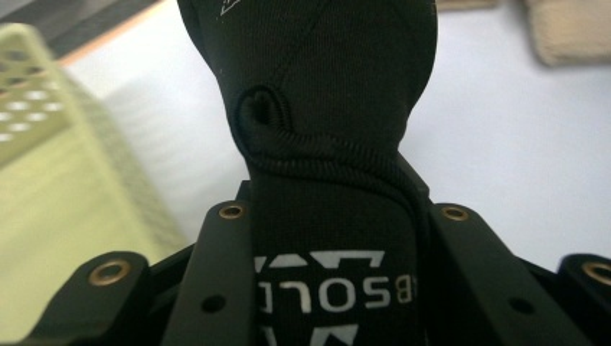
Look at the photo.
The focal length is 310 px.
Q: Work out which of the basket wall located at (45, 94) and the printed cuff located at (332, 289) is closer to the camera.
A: The printed cuff
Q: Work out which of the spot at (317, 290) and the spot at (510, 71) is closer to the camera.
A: The spot at (317, 290)
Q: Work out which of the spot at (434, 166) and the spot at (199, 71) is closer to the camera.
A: The spot at (434, 166)
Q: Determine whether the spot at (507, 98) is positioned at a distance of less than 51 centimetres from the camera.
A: Yes
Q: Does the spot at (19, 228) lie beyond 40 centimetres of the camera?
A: No
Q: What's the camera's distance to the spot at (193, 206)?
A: 24.3 centimetres
